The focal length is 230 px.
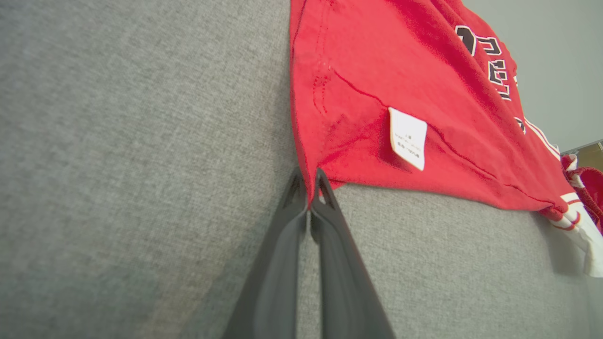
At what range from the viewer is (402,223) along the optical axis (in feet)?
0.387

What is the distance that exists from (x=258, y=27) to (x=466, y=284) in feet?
0.589

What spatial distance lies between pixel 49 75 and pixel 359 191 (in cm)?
12.2

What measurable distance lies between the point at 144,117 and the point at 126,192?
2.5cm

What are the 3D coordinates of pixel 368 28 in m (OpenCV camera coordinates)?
(0.045, -0.091, 0.155)

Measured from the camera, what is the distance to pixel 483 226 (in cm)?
15.4

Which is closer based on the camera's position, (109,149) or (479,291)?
(109,149)

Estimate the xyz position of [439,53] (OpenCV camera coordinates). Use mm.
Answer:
(114, -92, 188)

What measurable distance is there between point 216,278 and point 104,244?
1.32 inches

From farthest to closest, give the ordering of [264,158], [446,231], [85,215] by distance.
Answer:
[446,231] → [264,158] → [85,215]

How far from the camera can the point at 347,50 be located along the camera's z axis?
0.138m

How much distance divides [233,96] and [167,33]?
3.5 centimetres

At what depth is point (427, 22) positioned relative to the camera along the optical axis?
18.3 cm

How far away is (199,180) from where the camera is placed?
3.09 inches

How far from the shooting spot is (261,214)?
0.281ft

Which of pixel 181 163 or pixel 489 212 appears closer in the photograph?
pixel 181 163

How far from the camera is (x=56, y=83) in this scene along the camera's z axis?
2.59 inches

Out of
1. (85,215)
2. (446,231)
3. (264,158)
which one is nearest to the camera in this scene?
(85,215)

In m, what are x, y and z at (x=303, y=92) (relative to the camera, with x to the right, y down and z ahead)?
(0.000, -0.034, 0.112)

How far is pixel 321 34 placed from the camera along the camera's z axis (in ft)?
0.431

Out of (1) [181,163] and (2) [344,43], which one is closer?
(1) [181,163]

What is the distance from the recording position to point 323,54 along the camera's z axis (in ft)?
0.418

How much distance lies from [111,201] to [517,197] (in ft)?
0.870
